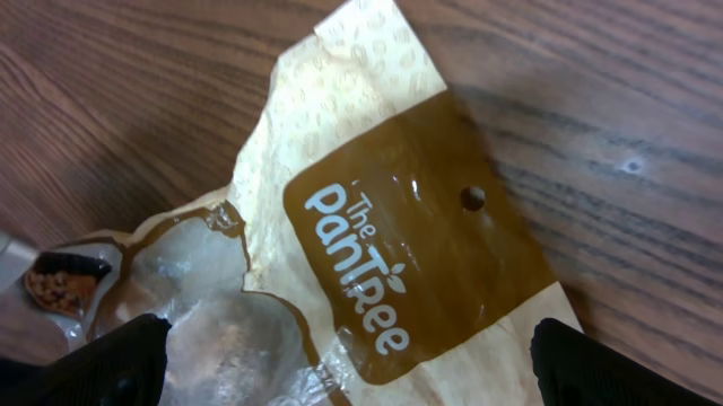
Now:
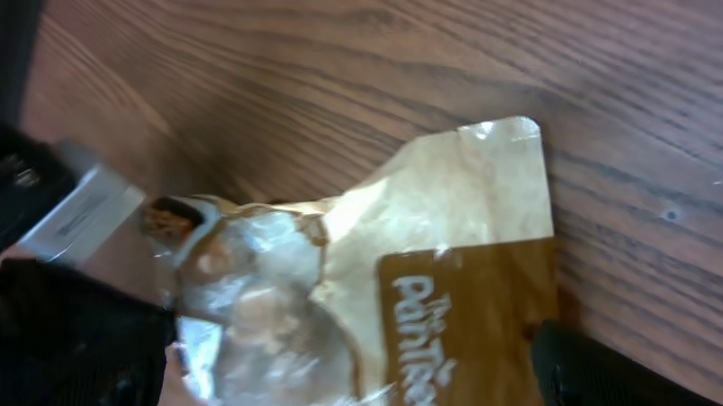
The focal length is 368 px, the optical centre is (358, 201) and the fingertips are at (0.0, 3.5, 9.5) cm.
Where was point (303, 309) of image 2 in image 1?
[240, 308]
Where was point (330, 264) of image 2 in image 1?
[253, 244]
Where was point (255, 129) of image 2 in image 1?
[171, 100]
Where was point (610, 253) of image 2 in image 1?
[570, 213]
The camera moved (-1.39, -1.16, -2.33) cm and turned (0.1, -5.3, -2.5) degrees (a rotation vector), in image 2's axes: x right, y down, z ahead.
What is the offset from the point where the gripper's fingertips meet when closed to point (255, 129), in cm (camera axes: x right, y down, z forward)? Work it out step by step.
Match in image 1: (171, 100)
Lens distortion: small
Corrected for the turn = (171, 100) rotated by (-0.1, 5.3, 2.5) degrees = (216, 98)
Parallax in x = 216 - 255 = -39 px
Pixels from centre = 216 - 358 = -142 px
Depth = (focal length * move right - pixels from centre * move ahead) / parallax = (368 * (-1.39) - (-142) * (-2.33)) / (-39) = (-511.52 - 330.86) / (-39) = -842.38 / (-39) = 21.6 cm
Right of the camera = (x - centre x) * depth / focal length = (255 - 358) * 21.6 / 368 = -6.0 cm
Down from the camera = (y - centre y) * depth / focal length = (129 - 201) * 21.6 / 368 = -4.2 cm
Offset = (right, down, depth) - fingertips = (-6.0, -4.2, 21.6) - (0.0, 3.5, 9.5) = (-6.0, -7.7, 12.1) cm
Between the fingers? no
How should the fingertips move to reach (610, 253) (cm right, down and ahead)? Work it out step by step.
Match in image 1: (570, 213)
Lens distortion: small
Corrected for the turn = (570, 213) rotated by (-0.1, 5.3, 2.5) degrees = (617, 225)
Parallax in y = 225 - 253 = -28 px
Pixels from centre = 225 - 201 = 24 px
Depth = (focal length * move down - pixels from centre * move ahead) / parallax = (368 * (-1.16) - 24 * (-2.33)) / (-28) = (-426.88 - (-55.92)) / (-28) = -370.96 / (-28) = 13.2 cm
Right of the camera: about 9.2 cm
Down from the camera: about 1.9 cm
Offset = (right, down, depth) - fingertips = (9.2, 1.9, 13.2) - (0.0, 3.5, 9.5) = (9.2, -1.6, 3.7) cm
Between the fingers? no
